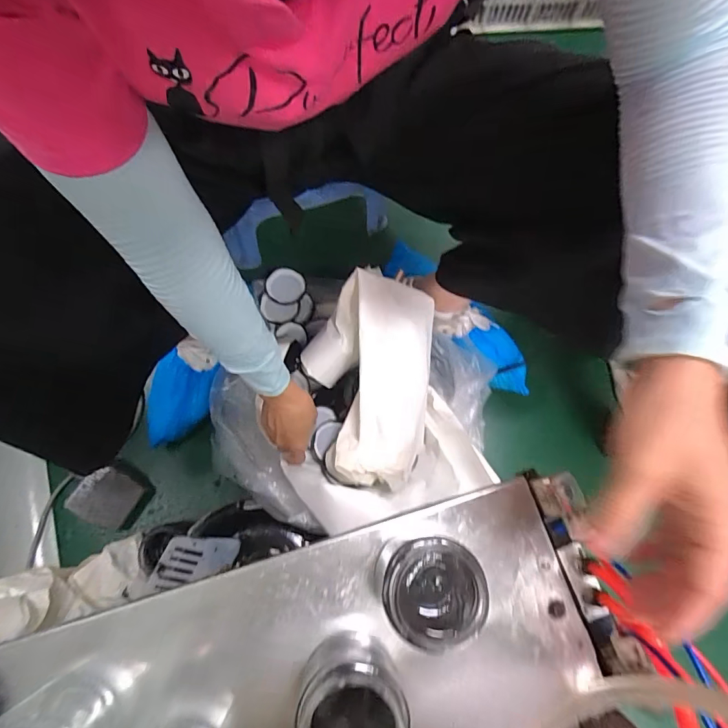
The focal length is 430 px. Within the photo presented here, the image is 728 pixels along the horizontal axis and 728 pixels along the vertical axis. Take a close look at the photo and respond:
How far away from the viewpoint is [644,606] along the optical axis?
0.777 feet

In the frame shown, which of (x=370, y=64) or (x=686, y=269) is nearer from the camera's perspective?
(x=686, y=269)

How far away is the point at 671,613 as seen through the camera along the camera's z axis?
0.22m

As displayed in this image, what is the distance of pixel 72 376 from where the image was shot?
14.59 inches

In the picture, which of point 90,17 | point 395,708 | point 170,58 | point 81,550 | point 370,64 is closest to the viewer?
point 90,17

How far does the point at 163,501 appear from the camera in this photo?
0.61m

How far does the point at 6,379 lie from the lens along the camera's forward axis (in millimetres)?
315

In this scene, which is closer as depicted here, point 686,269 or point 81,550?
point 686,269

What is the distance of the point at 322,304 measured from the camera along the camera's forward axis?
693mm

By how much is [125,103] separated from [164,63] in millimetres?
31

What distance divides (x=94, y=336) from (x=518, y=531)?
405mm

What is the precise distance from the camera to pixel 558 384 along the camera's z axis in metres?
0.69

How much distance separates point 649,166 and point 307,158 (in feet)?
0.92

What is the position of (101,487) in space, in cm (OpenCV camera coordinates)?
(-36.4, 17.1, 57.7)

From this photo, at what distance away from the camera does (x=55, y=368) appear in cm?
35.4

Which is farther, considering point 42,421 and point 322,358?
point 322,358

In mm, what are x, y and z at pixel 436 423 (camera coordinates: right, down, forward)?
(97, 82, 585)

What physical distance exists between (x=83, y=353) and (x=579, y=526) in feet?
1.43

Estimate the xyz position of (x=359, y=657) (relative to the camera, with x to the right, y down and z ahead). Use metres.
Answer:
(-0.004, 0.198, 0.284)

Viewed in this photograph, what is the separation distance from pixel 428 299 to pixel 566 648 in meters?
0.42

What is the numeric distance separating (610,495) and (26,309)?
0.42 metres

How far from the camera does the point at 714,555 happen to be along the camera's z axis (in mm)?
215

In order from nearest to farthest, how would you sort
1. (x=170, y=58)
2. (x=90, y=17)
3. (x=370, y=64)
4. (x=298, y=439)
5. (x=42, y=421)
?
(x=90, y=17) → (x=170, y=58) → (x=370, y=64) → (x=42, y=421) → (x=298, y=439)
